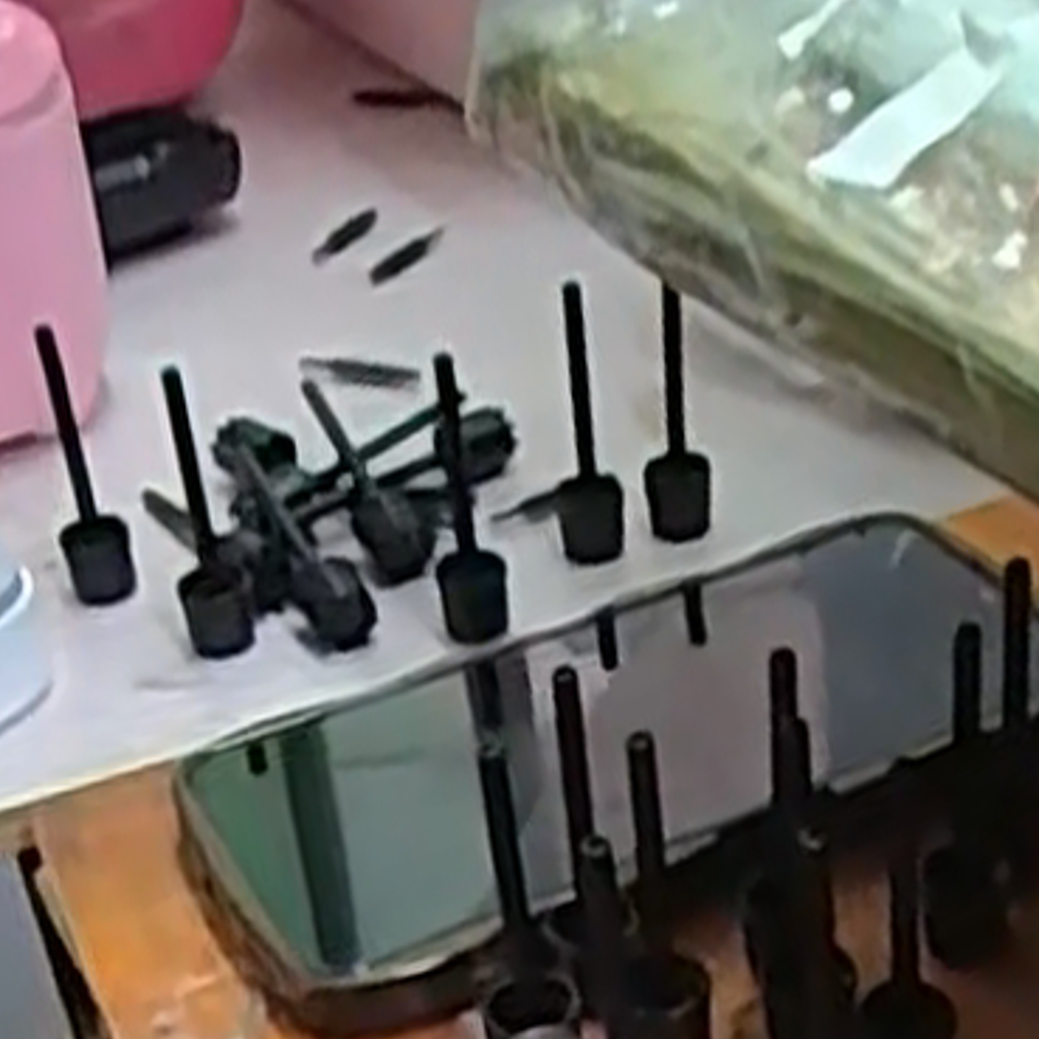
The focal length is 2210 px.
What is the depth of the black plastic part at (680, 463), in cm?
48.5
